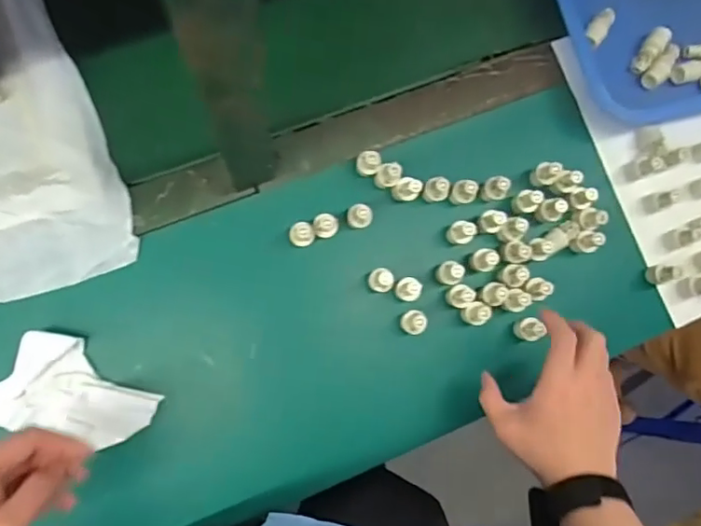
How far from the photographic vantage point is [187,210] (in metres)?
0.563

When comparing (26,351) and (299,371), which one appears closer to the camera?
(26,351)

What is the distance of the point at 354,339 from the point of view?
598 mm

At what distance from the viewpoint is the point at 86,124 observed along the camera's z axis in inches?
21.54

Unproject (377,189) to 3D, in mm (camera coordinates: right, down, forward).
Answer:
(29, -78, 594)

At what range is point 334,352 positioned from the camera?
598mm

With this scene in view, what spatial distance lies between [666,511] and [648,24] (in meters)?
1.287

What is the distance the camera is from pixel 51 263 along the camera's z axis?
1.753 ft

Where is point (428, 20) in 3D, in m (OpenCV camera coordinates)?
(0.083, -0.259, 0.597)

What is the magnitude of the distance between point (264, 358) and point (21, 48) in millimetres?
391

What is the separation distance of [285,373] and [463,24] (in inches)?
16.90

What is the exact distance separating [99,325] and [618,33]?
64.7 cm

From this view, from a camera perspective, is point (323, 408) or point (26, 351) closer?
point (26, 351)

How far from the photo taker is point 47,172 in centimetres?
54.3

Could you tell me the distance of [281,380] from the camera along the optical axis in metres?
0.593

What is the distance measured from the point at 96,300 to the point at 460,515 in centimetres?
102.3

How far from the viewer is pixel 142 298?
550 mm

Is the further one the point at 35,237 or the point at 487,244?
the point at 487,244

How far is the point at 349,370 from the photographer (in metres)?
0.596

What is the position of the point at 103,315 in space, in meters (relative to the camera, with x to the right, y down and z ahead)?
(-0.241, 0.051, 0.542)

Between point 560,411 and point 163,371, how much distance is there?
37.6 centimetres
